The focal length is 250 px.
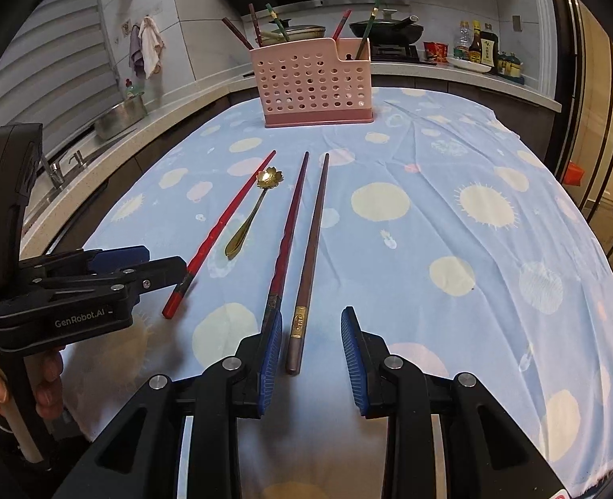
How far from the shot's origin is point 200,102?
64.5cm

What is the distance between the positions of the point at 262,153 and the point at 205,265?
19.3 centimetres

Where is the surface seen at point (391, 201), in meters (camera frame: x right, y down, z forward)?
(0.073, -0.042, 0.203)

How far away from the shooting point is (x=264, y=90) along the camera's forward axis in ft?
1.12

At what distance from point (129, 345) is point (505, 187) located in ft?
1.25

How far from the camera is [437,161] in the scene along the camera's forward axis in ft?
0.80

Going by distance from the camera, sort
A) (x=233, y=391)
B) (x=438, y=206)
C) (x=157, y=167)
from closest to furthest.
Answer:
(x=233, y=391) → (x=438, y=206) → (x=157, y=167)

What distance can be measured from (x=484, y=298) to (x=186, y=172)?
37.4 centimetres

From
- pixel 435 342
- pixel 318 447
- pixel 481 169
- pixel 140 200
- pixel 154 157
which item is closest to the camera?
pixel 318 447

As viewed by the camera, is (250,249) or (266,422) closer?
(266,422)

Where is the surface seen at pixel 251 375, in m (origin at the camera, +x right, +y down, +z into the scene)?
(-0.018, 0.041, 0.072)

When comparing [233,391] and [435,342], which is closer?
[233,391]

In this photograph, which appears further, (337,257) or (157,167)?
(157,167)

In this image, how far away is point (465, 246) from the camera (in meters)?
0.16

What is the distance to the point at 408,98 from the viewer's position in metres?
0.44

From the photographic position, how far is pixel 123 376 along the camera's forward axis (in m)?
0.12

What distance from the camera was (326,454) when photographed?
0.284 feet

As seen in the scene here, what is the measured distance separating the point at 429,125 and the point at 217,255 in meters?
0.36

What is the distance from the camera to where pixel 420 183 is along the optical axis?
0.22 meters

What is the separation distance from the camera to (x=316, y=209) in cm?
20.8

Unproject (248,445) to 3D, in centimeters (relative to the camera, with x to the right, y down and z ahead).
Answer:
(-3.0, 9.8, 9.3)

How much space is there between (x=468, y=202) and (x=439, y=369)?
15.7 centimetres

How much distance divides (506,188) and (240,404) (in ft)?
0.97
